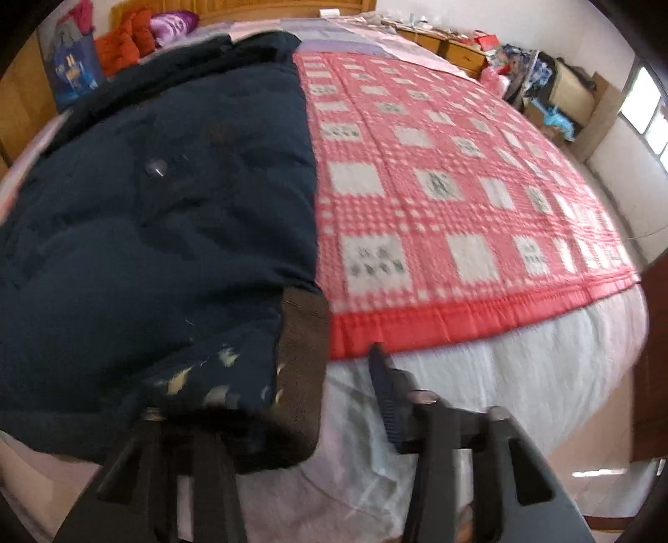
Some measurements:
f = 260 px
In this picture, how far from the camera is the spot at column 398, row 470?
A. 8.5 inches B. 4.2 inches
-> B. 4.2 inches
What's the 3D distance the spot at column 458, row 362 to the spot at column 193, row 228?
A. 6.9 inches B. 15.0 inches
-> A. 6.9 inches
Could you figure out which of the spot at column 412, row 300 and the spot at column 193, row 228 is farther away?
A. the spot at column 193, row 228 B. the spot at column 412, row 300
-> B. the spot at column 412, row 300
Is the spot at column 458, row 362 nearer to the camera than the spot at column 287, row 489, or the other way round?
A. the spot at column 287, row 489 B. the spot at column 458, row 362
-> A. the spot at column 287, row 489
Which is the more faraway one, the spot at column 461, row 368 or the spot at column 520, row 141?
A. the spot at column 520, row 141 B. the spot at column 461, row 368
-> A. the spot at column 520, row 141
